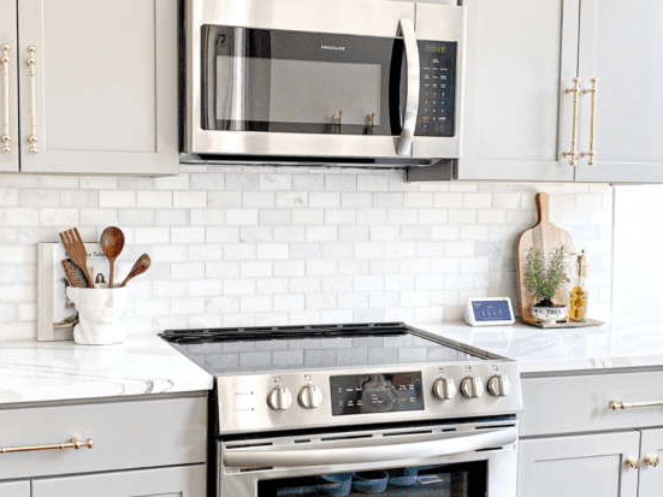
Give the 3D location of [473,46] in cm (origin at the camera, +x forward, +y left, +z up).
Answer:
(251, -43, 61)

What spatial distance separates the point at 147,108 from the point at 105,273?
59cm

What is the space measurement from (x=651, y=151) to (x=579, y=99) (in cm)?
31

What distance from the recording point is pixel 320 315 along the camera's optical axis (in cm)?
277

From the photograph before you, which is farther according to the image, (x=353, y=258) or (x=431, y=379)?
(x=353, y=258)

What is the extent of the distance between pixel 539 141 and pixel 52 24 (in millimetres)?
1491

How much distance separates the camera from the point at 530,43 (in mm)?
2570

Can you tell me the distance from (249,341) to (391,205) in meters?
0.70

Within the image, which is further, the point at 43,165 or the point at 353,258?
the point at 353,258

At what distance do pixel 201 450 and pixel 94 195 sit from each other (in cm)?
93

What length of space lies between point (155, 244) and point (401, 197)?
0.86m

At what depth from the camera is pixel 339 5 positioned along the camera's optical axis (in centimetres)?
231

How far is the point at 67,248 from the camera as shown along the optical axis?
240 centimetres

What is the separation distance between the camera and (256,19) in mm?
2229

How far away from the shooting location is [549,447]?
2316 mm

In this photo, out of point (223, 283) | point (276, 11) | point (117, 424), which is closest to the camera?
point (117, 424)

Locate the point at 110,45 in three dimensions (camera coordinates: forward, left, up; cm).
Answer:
(216, 59, 54)

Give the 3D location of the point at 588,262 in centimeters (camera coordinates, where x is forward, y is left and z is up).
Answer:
(306, -94, -5)

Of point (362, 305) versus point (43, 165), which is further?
point (362, 305)

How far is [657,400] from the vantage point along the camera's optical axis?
2439mm

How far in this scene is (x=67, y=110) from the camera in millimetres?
2131

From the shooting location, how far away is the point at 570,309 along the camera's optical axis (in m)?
2.94

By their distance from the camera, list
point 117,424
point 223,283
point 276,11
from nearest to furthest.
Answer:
point 117,424 → point 276,11 → point 223,283
